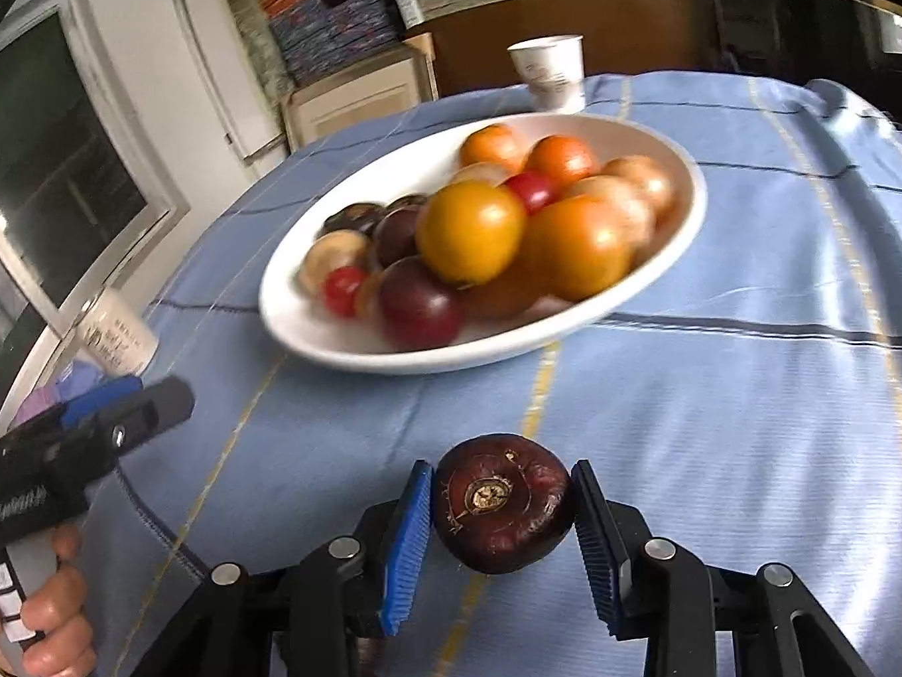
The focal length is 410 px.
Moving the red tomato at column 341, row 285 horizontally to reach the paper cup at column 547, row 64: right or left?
right
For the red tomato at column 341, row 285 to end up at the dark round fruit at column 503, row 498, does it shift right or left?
right
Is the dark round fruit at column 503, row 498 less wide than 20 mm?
nope
